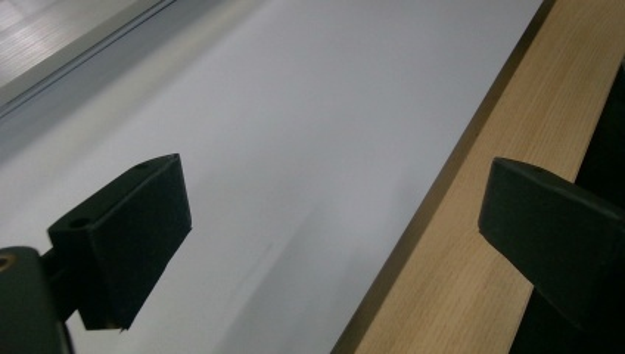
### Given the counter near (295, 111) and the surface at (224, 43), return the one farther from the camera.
surface at (224, 43)

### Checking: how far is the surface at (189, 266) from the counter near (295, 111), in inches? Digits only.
4

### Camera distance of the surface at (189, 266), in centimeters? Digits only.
14

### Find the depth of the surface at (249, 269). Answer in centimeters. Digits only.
14

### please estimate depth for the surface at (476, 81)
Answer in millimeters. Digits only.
183

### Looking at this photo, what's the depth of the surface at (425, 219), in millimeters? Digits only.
148

